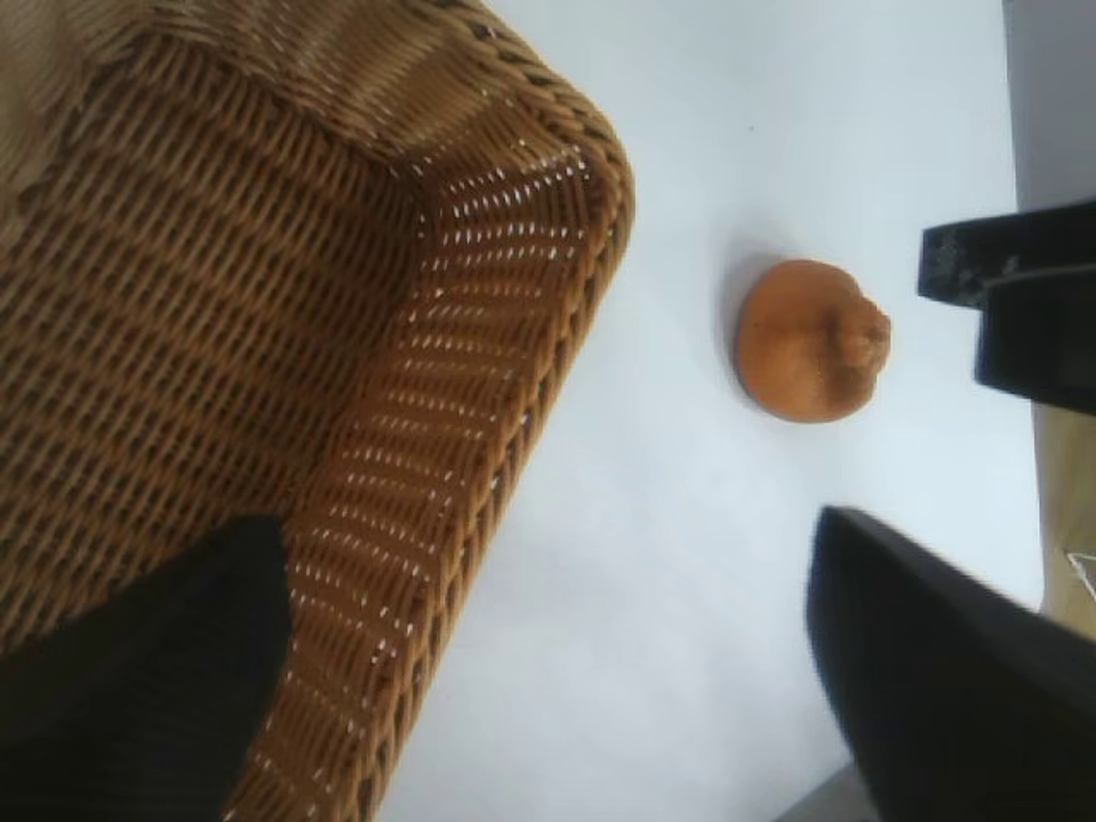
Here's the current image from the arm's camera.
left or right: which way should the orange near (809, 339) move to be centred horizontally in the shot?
Left.
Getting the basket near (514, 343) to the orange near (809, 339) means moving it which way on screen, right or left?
Right.
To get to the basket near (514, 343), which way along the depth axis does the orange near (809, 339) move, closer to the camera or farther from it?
Closer.
